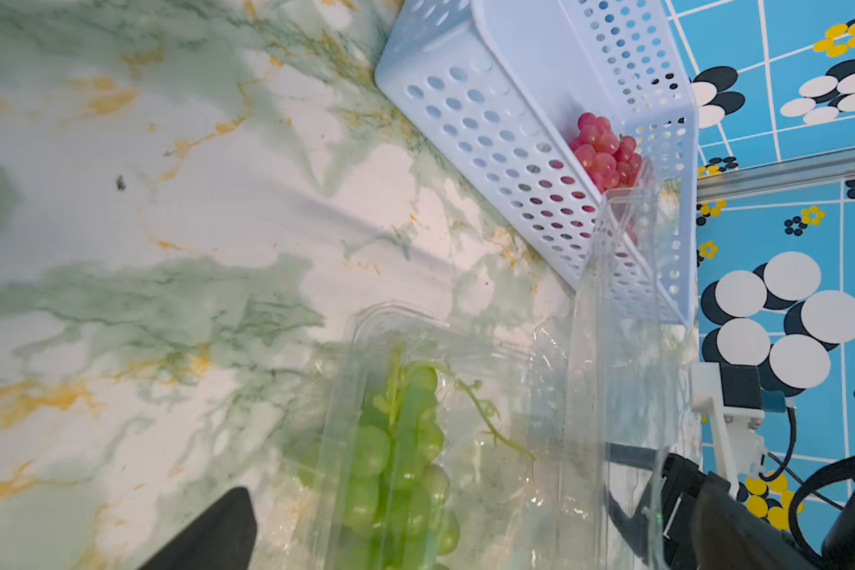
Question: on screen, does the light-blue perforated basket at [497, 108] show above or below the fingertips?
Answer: The light-blue perforated basket at [497, 108] appears above the fingertips in the 2D image.

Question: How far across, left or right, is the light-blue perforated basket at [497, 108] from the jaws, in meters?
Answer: It comes to 0.017 m to the right.

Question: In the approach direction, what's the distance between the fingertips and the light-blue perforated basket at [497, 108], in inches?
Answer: Around 6.9 in to go.

